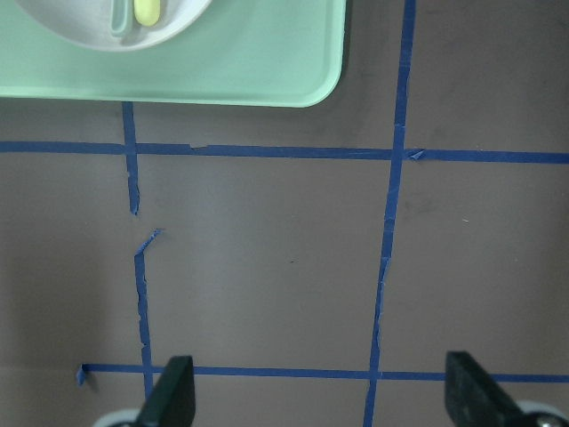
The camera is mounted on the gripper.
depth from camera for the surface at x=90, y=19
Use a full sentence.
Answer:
Relative to the camera, the surface at x=90, y=19 sits at a depth of 347 millimeters.
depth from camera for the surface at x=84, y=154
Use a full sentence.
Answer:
Relative to the camera, the surface at x=84, y=154 sits at a depth of 380 millimeters.
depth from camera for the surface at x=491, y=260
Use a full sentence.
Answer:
Relative to the camera, the surface at x=491, y=260 sits at a depth of 410 millimeters.
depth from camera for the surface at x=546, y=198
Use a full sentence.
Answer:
Relative to the camera, the surface at x=546, y=198 sits at a depth of 391 millimeters.
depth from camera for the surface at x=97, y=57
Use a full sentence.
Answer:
Relative to the camera, the surface at x=97, y=57 sits at a depth of 356 millimeters.
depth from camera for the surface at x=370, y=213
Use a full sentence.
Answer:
Relative to the camera, the surface at x=370, y=213 sits at a depth of 396 millimeters.
